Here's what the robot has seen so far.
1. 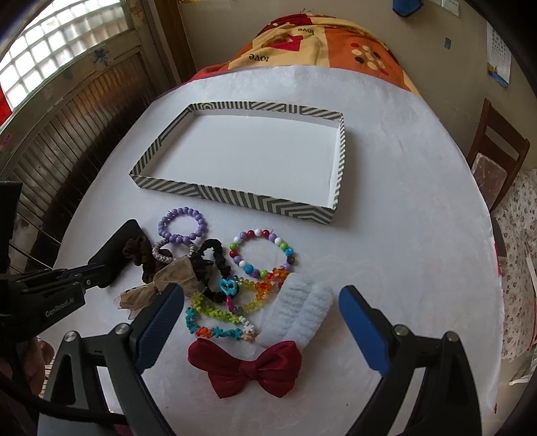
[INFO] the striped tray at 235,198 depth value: 25.7 centimeters
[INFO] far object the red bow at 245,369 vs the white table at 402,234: the white table
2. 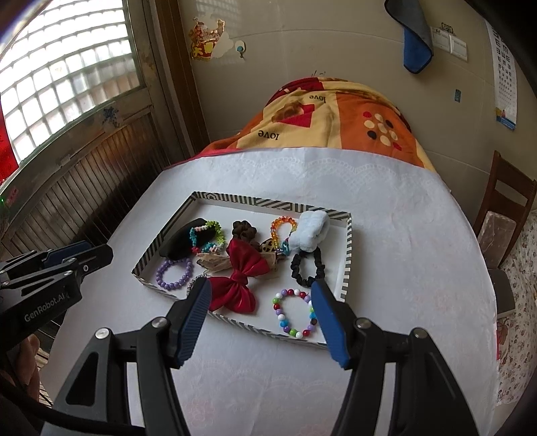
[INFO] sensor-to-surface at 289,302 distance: 27.6 centimeters
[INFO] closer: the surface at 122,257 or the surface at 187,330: the surface at 187,330
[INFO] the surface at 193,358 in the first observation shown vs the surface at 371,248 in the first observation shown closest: the surface at 193,358 in the first observation shown
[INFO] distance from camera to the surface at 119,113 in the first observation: 46.1 centimeters
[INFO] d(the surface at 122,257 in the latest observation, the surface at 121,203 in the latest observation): 26.4 centimeters
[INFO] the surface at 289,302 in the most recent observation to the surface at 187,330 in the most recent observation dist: 22.1 centimeters
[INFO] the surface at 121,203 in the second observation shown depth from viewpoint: 54.0 centimeters
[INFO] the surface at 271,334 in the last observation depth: 22.4 centimeters
